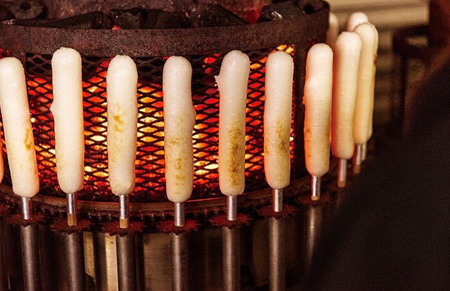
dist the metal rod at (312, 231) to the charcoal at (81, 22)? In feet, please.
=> 1.2
